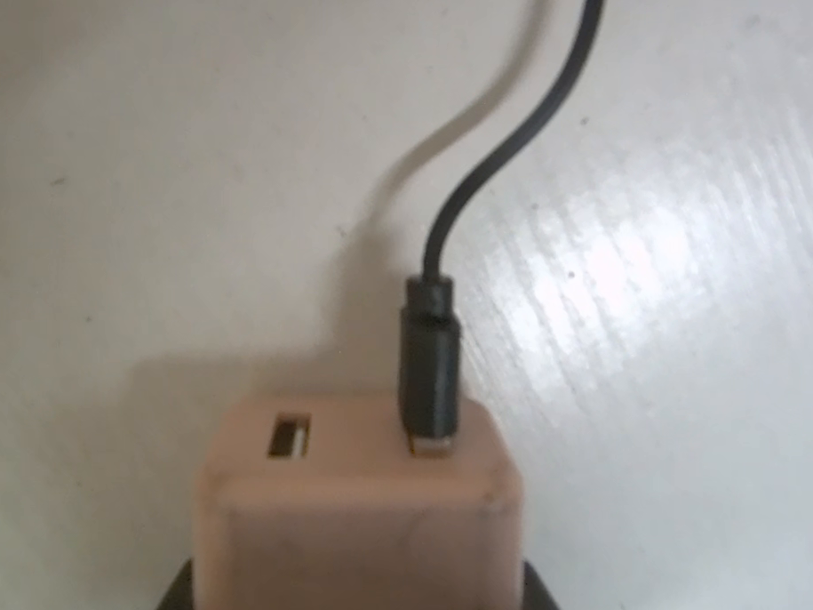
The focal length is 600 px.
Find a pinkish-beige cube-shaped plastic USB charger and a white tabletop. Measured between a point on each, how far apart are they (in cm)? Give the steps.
Pinkish-beige cube-shaped plastic USB charger: pixel (354, 490), depth ≈ 6.9 cm
White tabletop: pixel (802, 92), depth ≈ 8.2 cm
Offset in the image plane ≈ 7.7 cm
Depth offset = 8.2 - 6.9 = 1.3 cm
Distance = sqrt(offset in the image plane^2 + depth offset^2) = sqrt(7.7^2 + 1.3^2) = 7.8 cm
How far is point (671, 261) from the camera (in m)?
0.087
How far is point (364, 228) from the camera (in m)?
0.085
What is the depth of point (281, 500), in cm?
6.9
